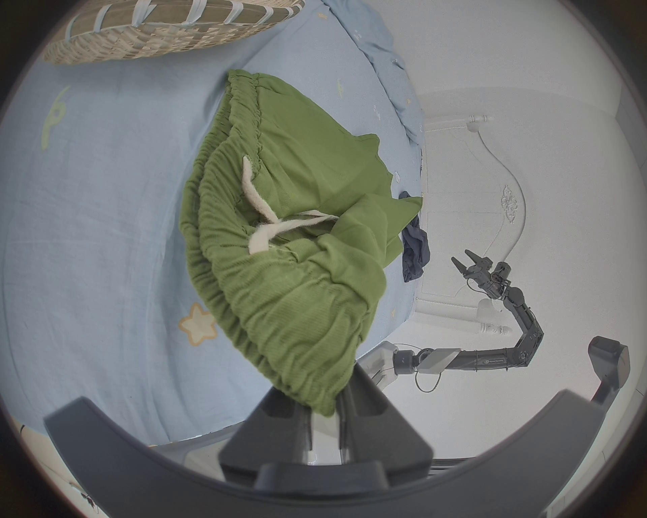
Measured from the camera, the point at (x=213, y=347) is 0.131 m away.
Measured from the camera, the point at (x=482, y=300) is 0.715 m away.
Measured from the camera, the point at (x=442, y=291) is 0.870 m away.
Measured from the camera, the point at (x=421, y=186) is 1.005 m away.
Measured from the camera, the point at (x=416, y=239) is 0.608 m away.
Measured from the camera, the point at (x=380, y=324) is 0.524 m away.
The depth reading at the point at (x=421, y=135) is 0.738 m.
